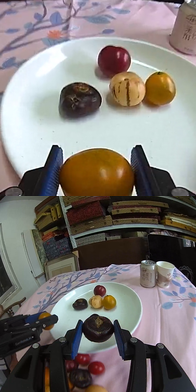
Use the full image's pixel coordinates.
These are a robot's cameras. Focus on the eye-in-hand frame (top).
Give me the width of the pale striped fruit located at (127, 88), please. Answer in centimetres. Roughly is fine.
4 cm

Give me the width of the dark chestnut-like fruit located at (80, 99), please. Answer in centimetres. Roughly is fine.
4 cm

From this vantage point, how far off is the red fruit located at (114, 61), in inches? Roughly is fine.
10 in

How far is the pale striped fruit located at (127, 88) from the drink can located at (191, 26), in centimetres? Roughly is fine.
20 cm

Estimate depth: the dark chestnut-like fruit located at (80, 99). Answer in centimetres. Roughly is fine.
22 cm

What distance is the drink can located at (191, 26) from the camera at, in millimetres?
336 mm

